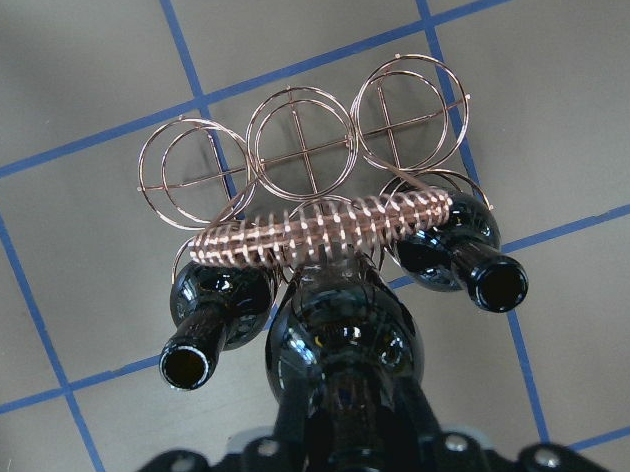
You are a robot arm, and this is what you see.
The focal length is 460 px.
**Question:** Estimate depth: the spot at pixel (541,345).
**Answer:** Roughly 49.4 centimeters

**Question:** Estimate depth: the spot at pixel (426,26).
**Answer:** Roughly 45.2 centimeters

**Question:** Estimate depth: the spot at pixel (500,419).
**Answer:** Roughly 50.6 centimeters

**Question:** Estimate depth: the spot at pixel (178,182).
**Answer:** Roughly 47.7 centimeters

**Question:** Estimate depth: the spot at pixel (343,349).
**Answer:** Roughly 17.9 centimeters

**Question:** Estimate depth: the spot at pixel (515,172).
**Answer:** Roughly 47.0 centimeters

